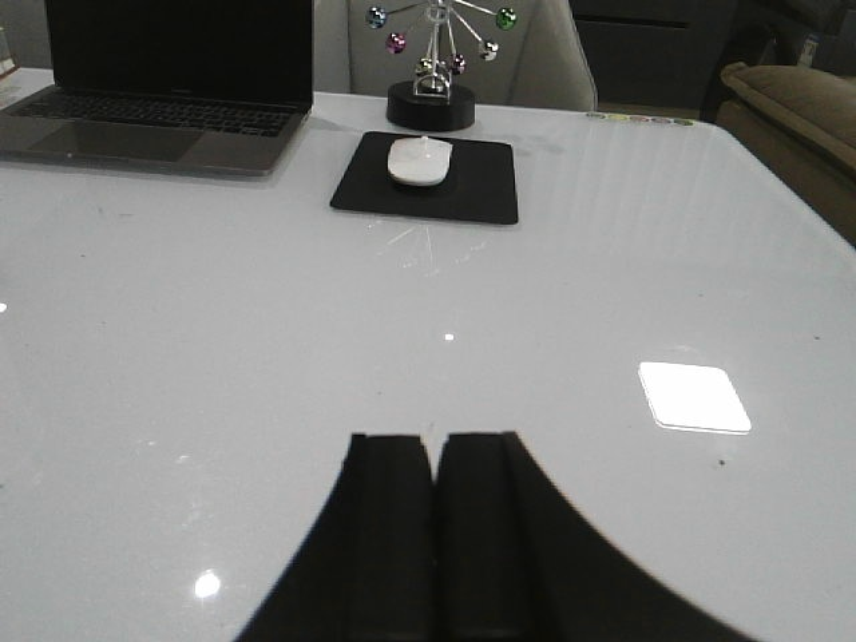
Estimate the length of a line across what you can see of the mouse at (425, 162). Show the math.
True size ≈ 5.7 cm
Endpoints: (388, 155), (447, 167)
Apparent size = √((447 - 388)² + (167 - 155)²) = 60 px
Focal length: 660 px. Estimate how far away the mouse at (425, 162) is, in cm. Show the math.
Depth = focal length × true size / apparent size = 660 × 5.7 / 60 = 62.7 cm
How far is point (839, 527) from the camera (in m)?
0.310
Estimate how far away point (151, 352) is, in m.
0.384
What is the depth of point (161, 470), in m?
0.312
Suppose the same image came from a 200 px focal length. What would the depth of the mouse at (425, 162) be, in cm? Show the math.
Depth = focal length × true size / apparent size = 200 × 5.7 / 60 = 19.0 cm
